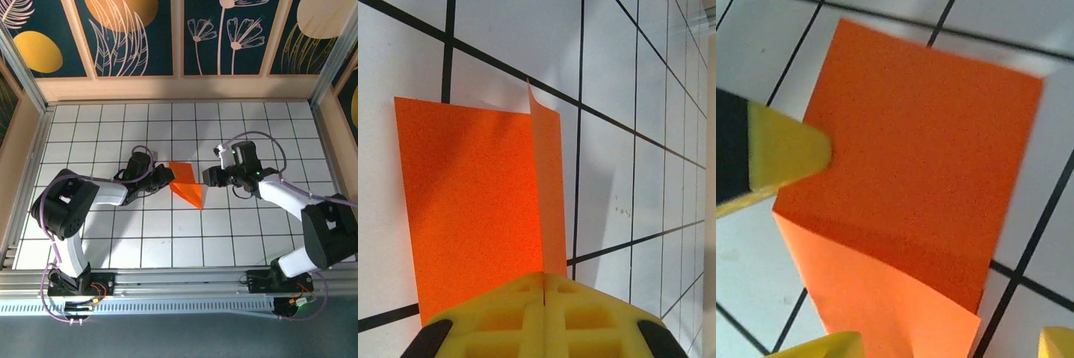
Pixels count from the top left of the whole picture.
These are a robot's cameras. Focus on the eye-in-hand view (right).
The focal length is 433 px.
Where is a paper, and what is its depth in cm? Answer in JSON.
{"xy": [918, 189], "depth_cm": 19.3}
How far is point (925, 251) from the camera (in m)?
0.187
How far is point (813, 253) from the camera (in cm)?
18.3
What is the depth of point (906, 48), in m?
0.209
